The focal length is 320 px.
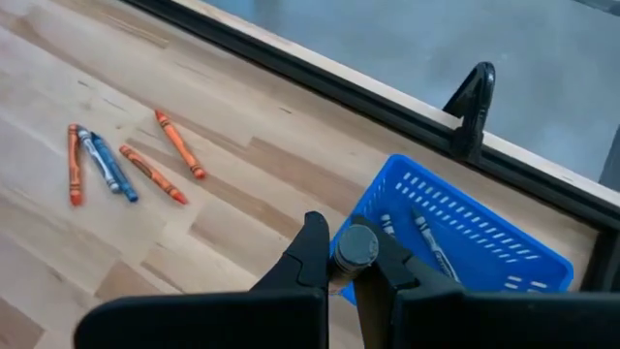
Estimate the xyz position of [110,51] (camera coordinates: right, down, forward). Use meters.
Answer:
(-0.234, -0.139, 0.353)

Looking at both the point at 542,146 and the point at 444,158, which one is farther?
the point at 542,146

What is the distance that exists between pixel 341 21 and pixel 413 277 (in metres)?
1.475

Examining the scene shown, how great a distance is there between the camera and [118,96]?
338 millimetres

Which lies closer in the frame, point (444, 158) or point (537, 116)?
point (444, 158)

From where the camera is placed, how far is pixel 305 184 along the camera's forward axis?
12.03 inches

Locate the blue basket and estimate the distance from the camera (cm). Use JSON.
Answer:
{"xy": [465, 228], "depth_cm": 27.1}

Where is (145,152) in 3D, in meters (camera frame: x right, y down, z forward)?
(-0.175, -0.022, 0.320)

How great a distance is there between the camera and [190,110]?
0.331 meters

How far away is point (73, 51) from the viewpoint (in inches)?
13.99

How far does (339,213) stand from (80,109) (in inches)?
11.81

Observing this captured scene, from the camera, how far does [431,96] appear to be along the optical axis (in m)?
1.251

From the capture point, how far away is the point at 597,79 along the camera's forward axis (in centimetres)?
124.0

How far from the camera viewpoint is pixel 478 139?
0.888 ft

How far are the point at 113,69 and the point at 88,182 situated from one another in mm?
130

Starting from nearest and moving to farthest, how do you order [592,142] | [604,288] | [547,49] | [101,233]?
[604,288] < [101,233] < [592,142] < [547,49]

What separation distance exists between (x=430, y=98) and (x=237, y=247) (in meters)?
1.152

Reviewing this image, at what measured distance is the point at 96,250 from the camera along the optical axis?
0.976 ft
